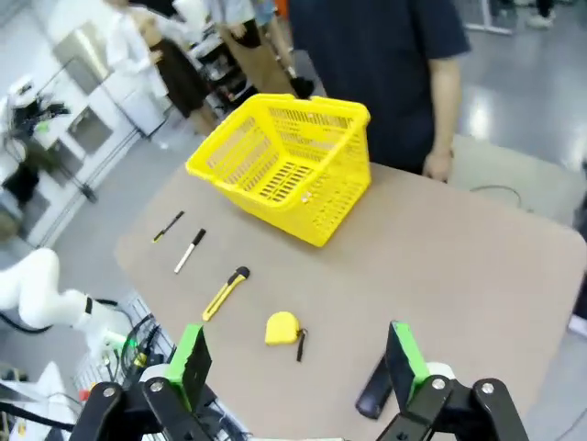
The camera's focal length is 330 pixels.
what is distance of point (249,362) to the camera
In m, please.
0.59 meters.
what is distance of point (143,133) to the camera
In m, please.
4.02 meters.
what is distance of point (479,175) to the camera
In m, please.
1.66 meters.
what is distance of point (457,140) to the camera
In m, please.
1.87 meters.
